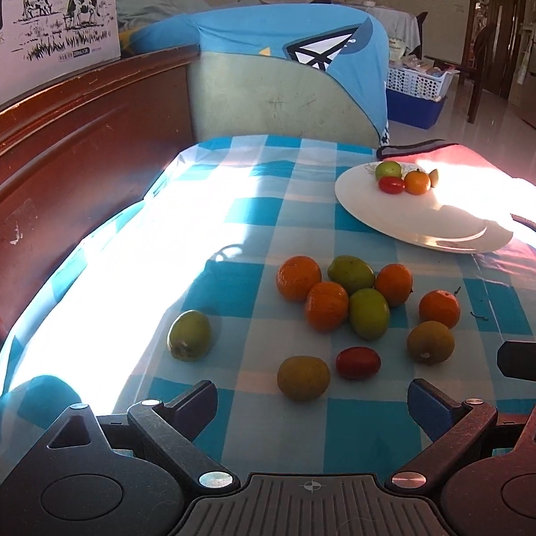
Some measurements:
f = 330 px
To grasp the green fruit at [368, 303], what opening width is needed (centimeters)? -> 2.7 centimeters
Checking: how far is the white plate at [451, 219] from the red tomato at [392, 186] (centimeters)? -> 7.6 centimeters
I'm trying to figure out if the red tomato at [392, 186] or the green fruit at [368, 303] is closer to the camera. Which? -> the green fruit
